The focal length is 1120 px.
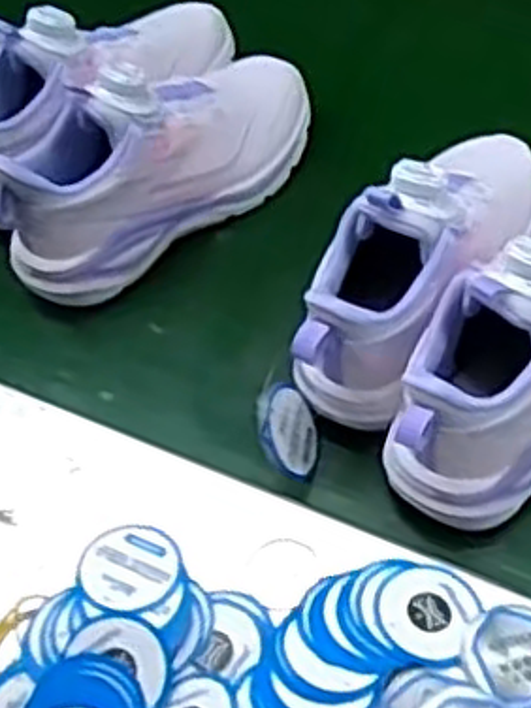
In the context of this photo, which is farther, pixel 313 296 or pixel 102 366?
pixel 102 366

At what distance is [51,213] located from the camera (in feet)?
2.067

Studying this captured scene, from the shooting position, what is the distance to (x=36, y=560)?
0.555 meters

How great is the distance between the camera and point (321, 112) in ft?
2.435

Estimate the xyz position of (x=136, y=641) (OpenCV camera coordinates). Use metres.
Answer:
(-0.057, 0.125, 0.503)

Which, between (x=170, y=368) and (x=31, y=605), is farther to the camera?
(x=170, y=368)

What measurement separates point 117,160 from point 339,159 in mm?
163

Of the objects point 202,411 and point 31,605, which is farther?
point 202,411

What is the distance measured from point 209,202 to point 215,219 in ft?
0.043

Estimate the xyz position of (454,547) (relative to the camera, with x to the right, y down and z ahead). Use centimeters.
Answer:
(9.4, 9.5, 56.3)

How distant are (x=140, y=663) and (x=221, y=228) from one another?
295 millimetres

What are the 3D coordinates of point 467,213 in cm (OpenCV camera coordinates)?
(10.5, -7.3, 58.0)

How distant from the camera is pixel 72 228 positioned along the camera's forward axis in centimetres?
64.1

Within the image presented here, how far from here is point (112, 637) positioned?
50.2 centimetres

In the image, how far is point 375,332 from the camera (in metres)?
0.549

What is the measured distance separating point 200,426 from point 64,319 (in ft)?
0.391

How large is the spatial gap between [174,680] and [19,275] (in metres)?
0.275

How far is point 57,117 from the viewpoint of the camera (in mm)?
661

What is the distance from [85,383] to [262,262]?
0.129 meters

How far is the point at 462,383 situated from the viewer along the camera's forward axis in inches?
22.77

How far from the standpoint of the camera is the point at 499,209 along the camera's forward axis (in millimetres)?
612
